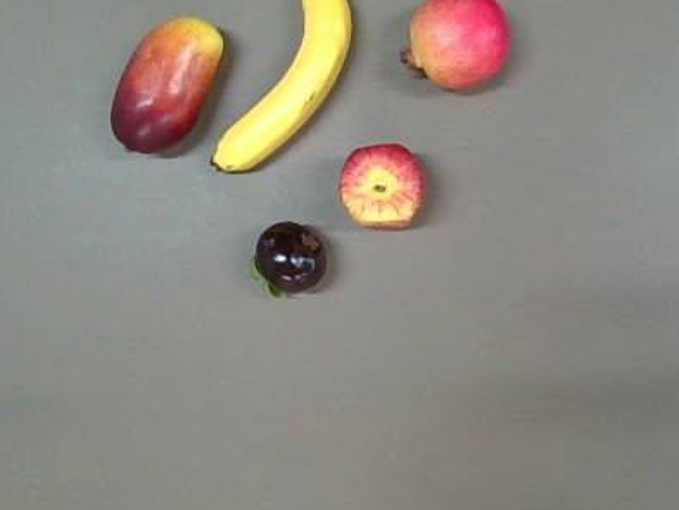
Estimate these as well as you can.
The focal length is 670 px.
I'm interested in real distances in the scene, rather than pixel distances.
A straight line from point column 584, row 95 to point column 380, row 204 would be 20.7 centimeters long.
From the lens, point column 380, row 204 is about 53.9 centimeters away.
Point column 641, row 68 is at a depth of 56.6 centimeters.
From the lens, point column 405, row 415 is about 61.0 centimeters away.
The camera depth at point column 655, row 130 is 56.6 centimeters.
